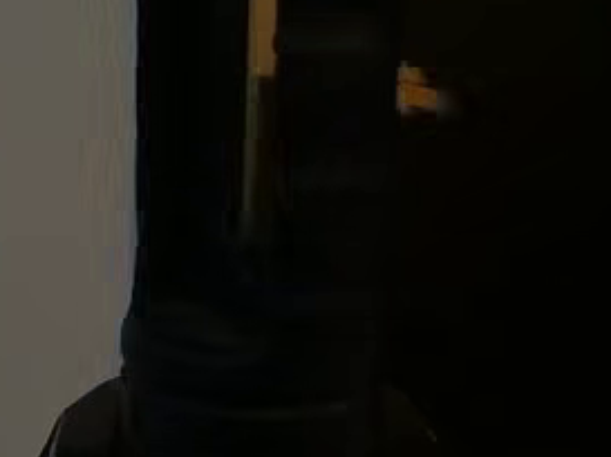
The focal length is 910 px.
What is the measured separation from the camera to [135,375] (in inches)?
2.78

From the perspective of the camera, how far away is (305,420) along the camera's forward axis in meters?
0.070

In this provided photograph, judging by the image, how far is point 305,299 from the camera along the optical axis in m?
0.068

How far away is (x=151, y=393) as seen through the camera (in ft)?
0.228

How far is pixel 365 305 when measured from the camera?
7.1 centimetres

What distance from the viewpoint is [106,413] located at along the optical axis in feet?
0.269

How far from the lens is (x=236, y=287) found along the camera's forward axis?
0.068 metres
